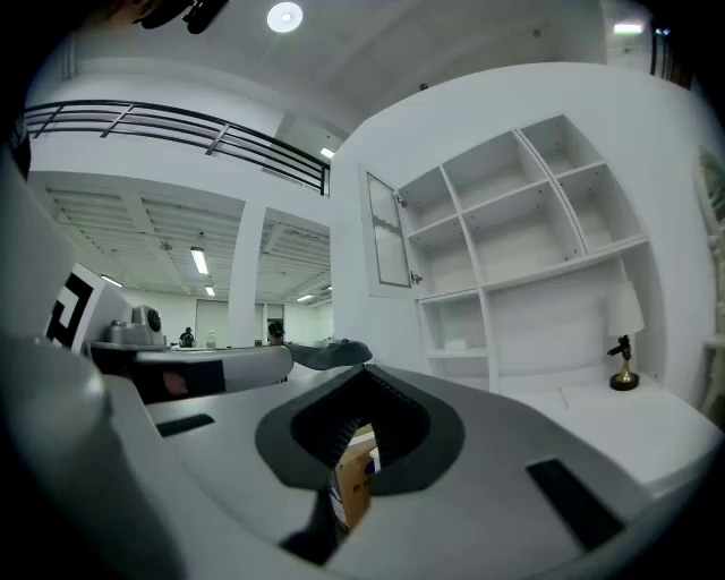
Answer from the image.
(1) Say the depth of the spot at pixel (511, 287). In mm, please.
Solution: 660 millimeters
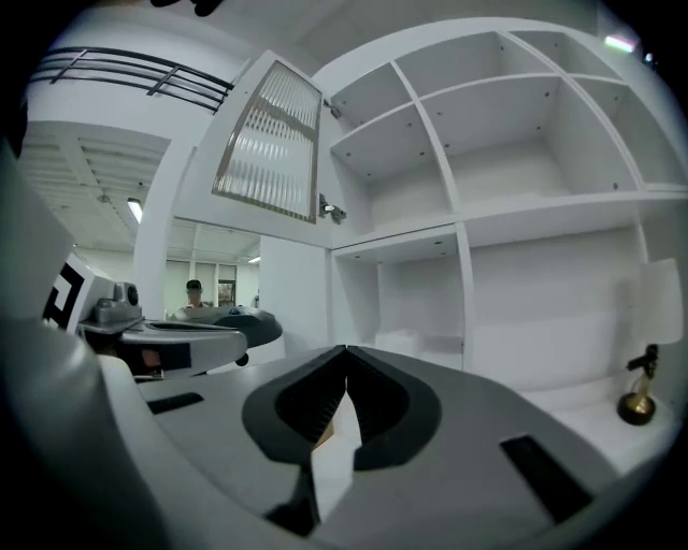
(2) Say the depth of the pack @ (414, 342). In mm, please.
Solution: 316 millimeters
